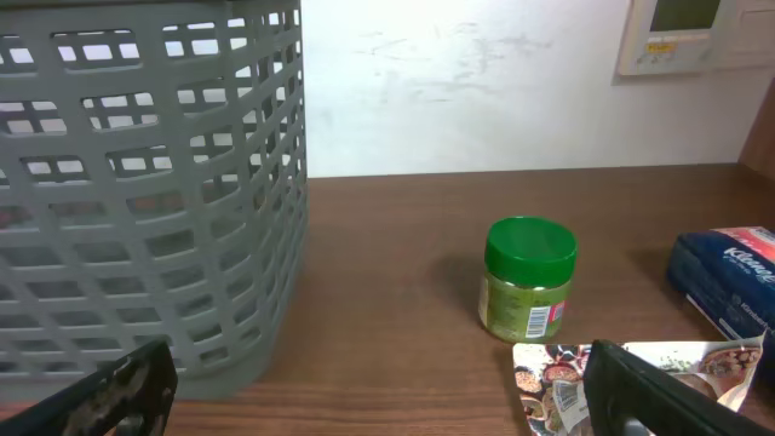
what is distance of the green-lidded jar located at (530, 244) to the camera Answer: 286mm
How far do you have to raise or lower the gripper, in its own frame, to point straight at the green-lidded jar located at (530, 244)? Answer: 66mm down
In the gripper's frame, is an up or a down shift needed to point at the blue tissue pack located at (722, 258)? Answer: down
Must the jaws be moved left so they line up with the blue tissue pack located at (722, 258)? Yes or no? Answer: no
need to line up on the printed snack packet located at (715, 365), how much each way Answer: 191mm right, then 100mm down
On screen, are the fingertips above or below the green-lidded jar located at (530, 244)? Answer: below
